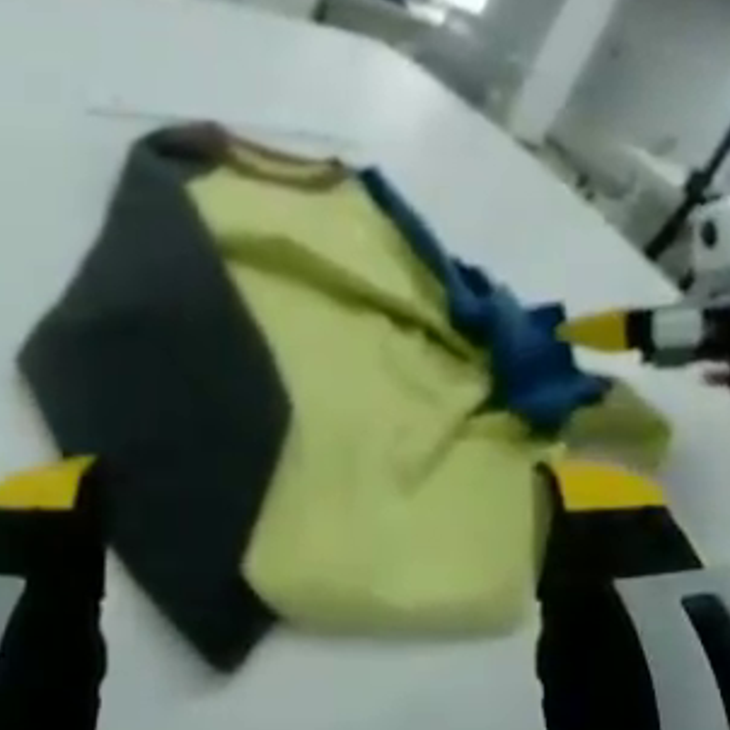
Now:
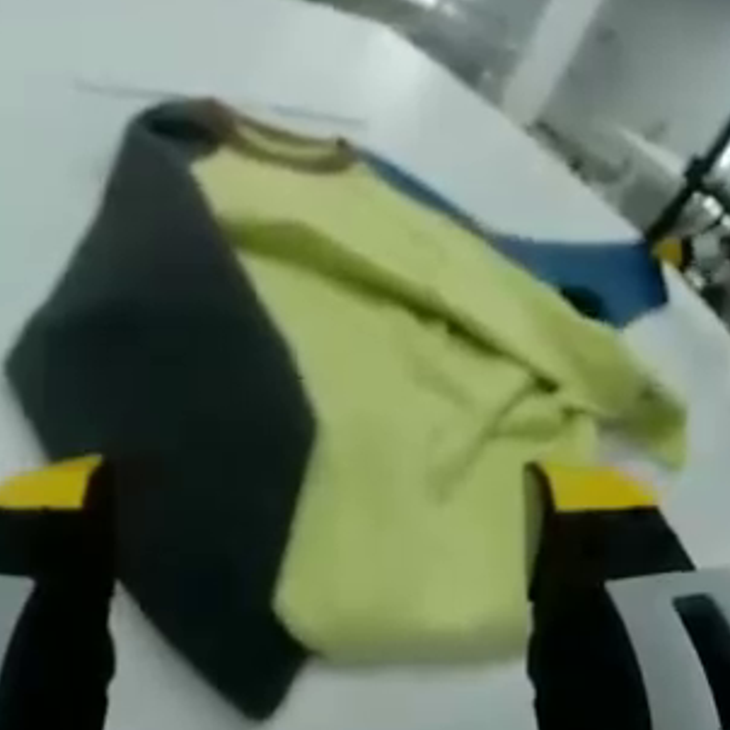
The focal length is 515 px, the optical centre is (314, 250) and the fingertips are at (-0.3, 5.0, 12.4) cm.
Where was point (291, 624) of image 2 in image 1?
[260, 592]
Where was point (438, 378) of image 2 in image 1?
[412, 381]
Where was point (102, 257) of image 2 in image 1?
[105, 267]
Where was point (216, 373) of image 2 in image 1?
[203, 371]
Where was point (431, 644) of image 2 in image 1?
[393, 618]
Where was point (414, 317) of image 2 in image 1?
[393, 325]
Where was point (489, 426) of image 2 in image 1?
[457, 426]
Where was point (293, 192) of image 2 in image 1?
[284, 209]
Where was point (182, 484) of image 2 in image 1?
[168, 466]
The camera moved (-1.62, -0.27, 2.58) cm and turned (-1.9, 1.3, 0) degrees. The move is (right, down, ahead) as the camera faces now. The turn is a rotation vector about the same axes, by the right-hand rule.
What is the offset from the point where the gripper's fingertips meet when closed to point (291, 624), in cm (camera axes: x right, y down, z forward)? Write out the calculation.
Match in image 1: (260, 592)
Lens distortion: too large to triangulate
Depth ≈ 13.2 cm
Right of the camera ≈ -0.7 cm
Down from the camera ≈ 11.9 cm
From the fingertips = (right, down, depth) − fingertips = (-0.7, 11.9, 13.2) − (-0.3, 5.0, 12.4) = (-0.4, 6.9, 0.8) cm
If I closed now, would that point be between the fingertips? no
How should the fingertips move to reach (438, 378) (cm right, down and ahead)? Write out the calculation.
Match in image 1: (412, 381)
Lens distortion: small
With the camera's turn undone = (412, 381) rotated by (1.9, -1.3, 0) degrees = (399, 362)
Parallax in x = 399 − 438 = -39 px
Pixels from centre = 399 − 314 = 85 px
Depth = (focal length × move right − pixels from centre × move ahead) / parallax = (515 × (-1.62) − 85 × 2.58) / (-39) = (-834.3 − 219.3) / (-39) = -1053.6 / (-39) = 27.0 cm
Right of the camera ≈ 6.8 cm
Down from the camera ≈ 7.0 cm
From the fingertips = (right, down, depth) − fingertips = (6.8, 7.0, 27.0) − (-0.3, 5.0, 12.4) = (7.1, 2.0, 14.6) cm
If I closed now, would that point be between the fingertips? no
